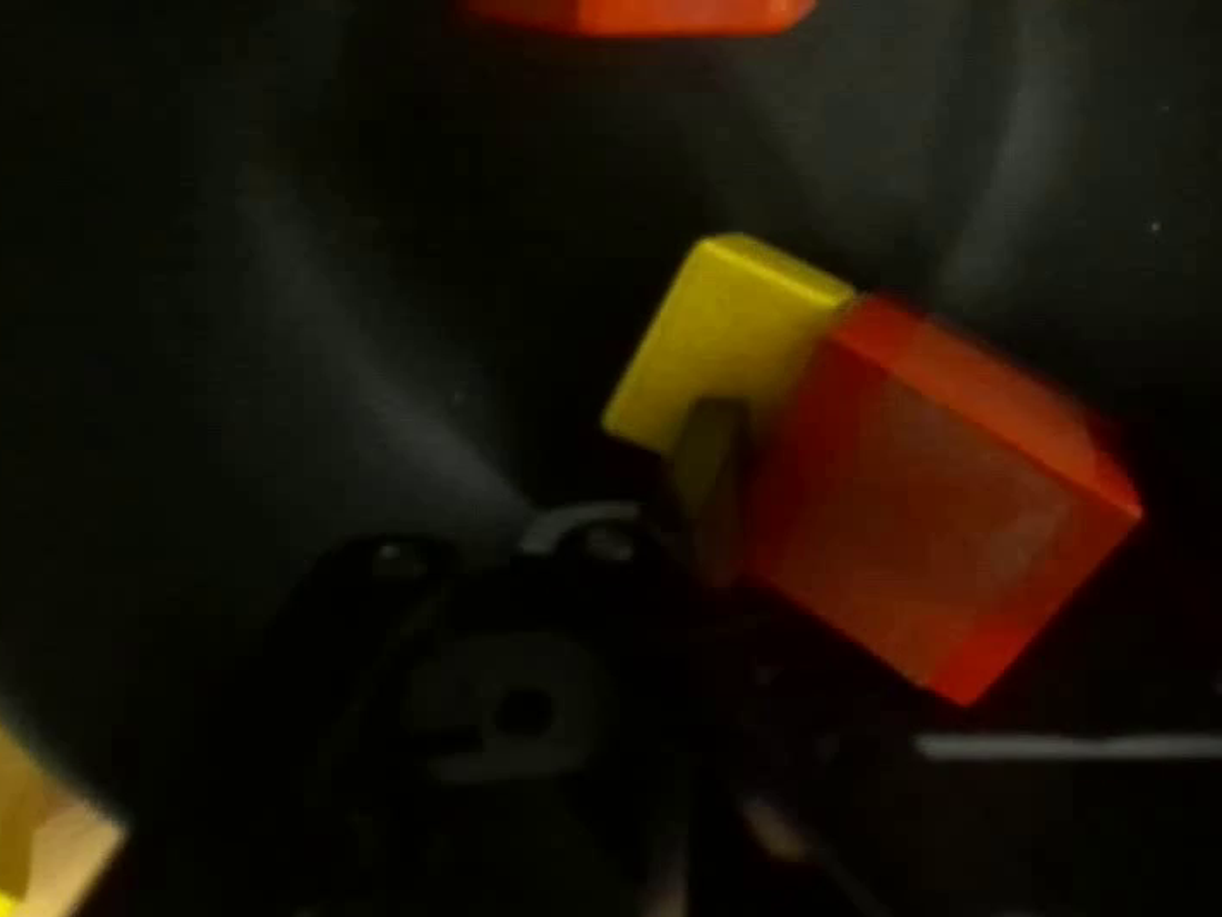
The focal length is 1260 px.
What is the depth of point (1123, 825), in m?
0.09
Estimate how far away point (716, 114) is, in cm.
17.0
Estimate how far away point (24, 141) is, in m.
0.12
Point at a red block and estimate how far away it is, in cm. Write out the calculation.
Pixel: (941, 497)
Edge pixels: (786, 407), (1071, 592)
Span in the image = √((1071 - 786)² + (592 - 407)²) = 340 px
Physical span ≈ 4.0 cm
Depth = focal length · physical span / span in the image = 1260 · 4.0 / 340 = 14.8 cm
